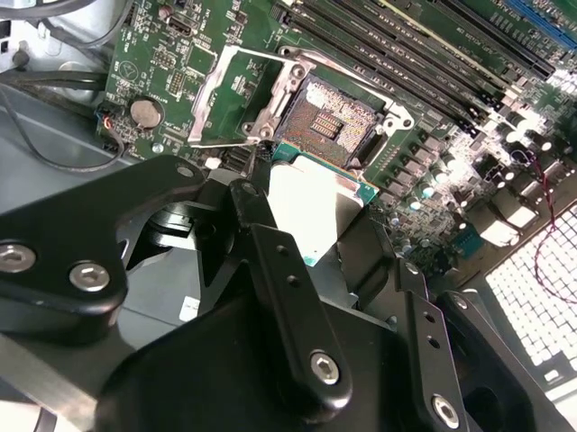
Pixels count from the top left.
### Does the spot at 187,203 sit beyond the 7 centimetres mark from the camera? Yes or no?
Yes

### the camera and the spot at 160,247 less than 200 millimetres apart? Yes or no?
Yes

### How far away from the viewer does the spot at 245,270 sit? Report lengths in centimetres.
Depth: 8.9 centimetres.

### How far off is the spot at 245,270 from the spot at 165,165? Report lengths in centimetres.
Close to 4.2 centimetres.

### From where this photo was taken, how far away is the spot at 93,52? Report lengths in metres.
Close to 0.238 metres.

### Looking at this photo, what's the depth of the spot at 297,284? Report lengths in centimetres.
The depth is 8.2 centimetres.

